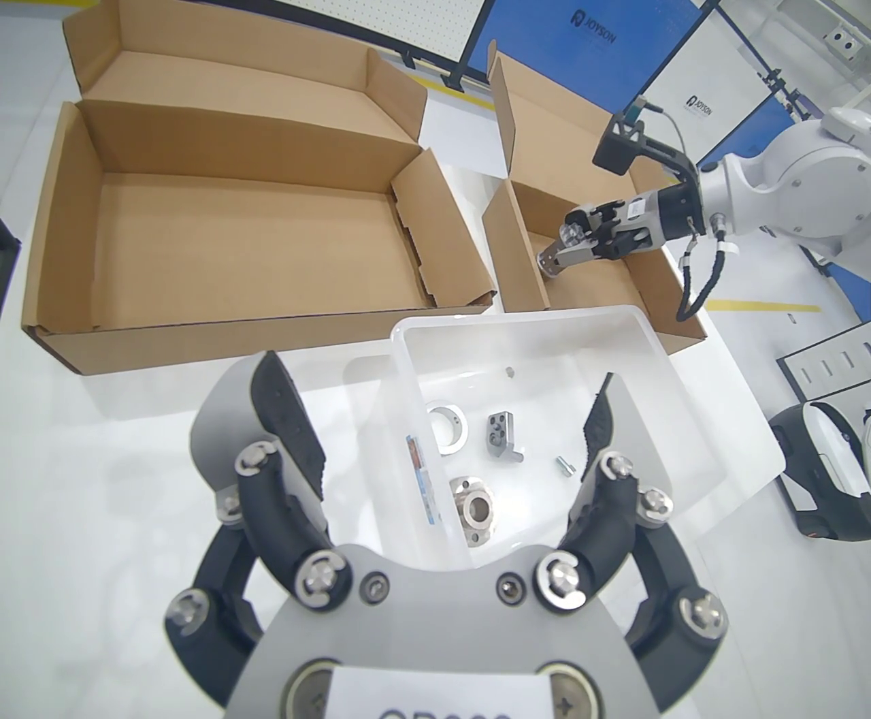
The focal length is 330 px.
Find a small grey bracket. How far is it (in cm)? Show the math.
Location: (501, 435)
Edges: (495, 413), (507, 460)
Span in pixels = sqrt((507 - 495)**2 + (460 - 413)**2) = 49 px
Real span ~ 4.6 cm
Distance = focal length * real span / span in pixels = 330 * 4.6 / 49 = 31.0 cm
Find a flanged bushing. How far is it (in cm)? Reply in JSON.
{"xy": [475, 513], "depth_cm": 27.5}
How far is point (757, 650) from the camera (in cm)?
104.4
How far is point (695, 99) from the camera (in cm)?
245.9
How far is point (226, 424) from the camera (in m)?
0.079
